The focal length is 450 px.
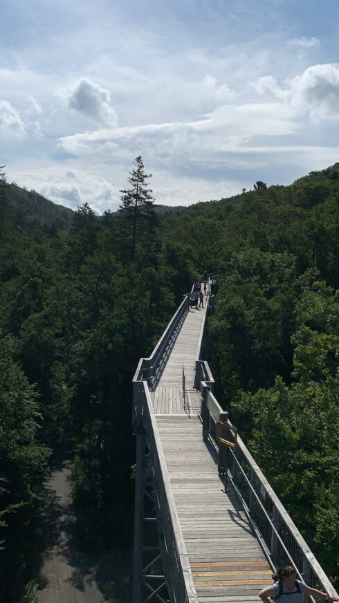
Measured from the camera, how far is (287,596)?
551 centimetres

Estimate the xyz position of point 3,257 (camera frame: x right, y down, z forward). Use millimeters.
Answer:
(-16525, -4365, 44079)

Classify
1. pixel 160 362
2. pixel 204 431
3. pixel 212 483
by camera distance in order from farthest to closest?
pixel 160 362, pixel 204 431, pixel 212 483

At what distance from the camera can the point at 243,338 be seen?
24.1m

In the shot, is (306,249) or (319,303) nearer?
(319,303)

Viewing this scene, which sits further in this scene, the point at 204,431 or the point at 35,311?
the point at 35,311

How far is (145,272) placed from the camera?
33.3m

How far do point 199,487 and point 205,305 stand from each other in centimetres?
2280

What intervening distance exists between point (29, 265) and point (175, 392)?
76.2ft

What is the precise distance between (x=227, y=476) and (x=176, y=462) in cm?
156

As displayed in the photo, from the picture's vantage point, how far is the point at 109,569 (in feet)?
79.3

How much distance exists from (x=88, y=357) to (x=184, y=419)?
14190mm

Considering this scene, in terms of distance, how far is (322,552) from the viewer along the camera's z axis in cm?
1127

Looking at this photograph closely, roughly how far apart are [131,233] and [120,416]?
20.6 metres

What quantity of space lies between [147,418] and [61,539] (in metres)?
17.0

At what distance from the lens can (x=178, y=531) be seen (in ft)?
23.9

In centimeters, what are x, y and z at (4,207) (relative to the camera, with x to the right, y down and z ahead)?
(-2289, -1310, 6145)

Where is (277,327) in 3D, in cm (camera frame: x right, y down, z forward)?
(586, 140, 2419)

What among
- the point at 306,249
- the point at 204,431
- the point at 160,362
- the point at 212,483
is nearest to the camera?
the point at 212,483

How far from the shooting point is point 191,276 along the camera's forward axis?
3961cm

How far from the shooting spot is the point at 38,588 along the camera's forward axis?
22.0m

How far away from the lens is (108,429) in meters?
27.7

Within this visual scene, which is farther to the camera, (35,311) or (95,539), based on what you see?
(35,311)
